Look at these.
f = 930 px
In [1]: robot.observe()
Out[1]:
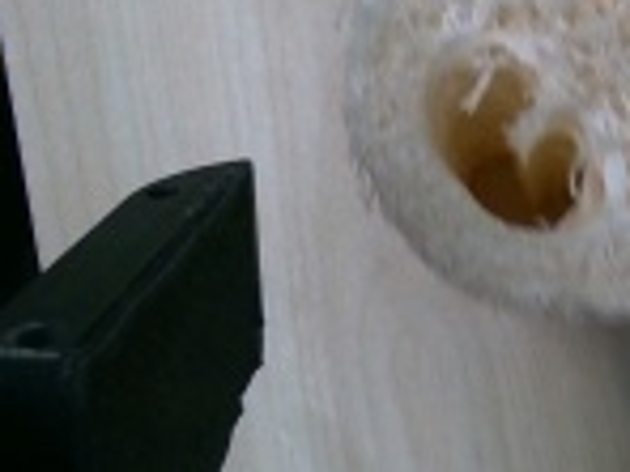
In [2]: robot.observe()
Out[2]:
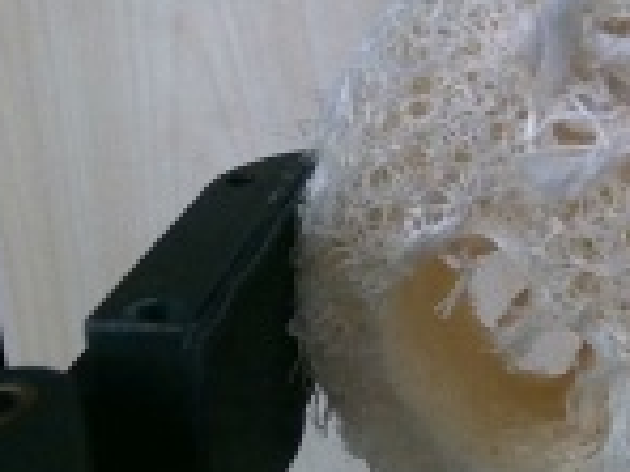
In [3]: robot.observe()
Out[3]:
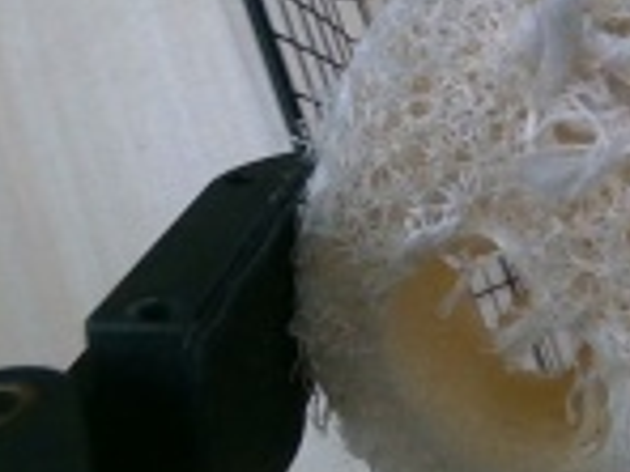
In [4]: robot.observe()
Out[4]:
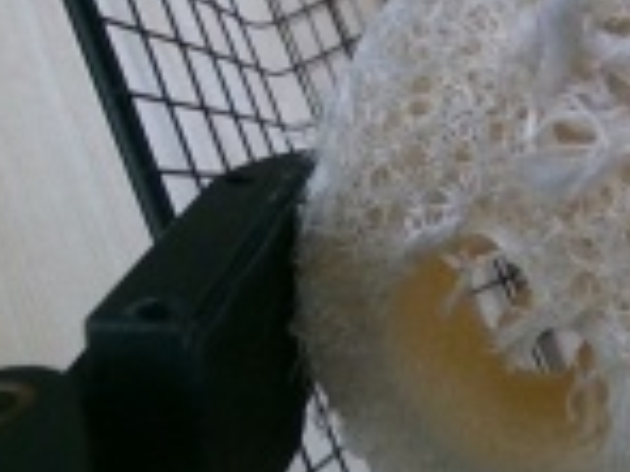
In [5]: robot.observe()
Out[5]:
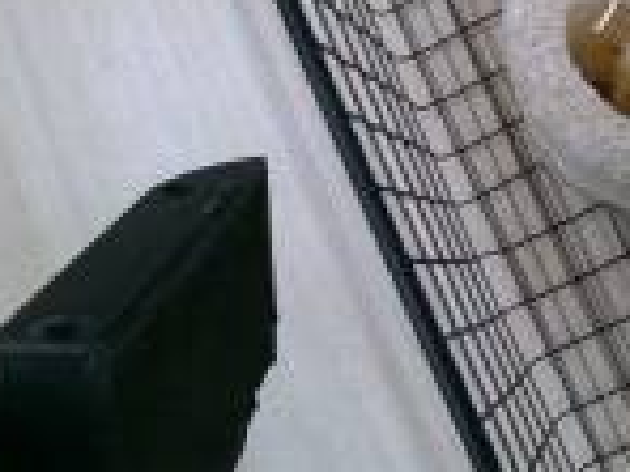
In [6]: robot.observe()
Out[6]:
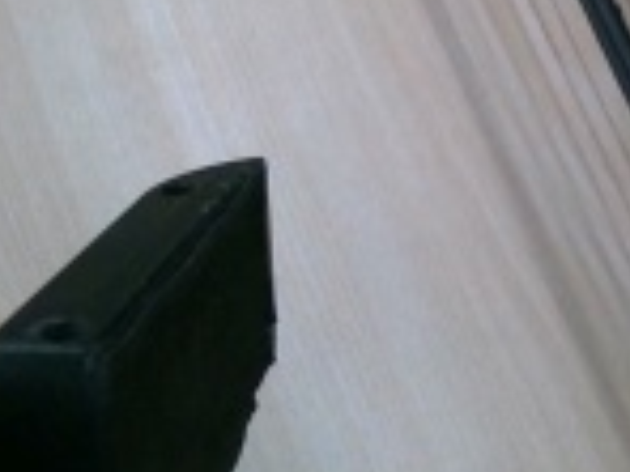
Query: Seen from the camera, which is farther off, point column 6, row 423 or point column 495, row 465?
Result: The farther one is point column 495, row 465.
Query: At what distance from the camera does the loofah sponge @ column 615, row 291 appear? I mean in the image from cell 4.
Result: The depth is 6.9 cm.
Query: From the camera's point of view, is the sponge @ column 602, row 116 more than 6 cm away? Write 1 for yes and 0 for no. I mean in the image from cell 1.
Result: 1
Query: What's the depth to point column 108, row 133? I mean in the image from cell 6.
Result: 24.9 cm or so.
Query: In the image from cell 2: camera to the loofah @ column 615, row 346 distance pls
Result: 6.9 cm, roughly.
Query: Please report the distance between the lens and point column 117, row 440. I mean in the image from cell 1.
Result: Maybe 7.3 cm.
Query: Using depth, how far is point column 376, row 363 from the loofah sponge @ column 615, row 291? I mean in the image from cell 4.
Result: approx 2.0 cm
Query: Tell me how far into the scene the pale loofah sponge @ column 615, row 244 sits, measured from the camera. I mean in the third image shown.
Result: Its depth is about 6.8 cm.
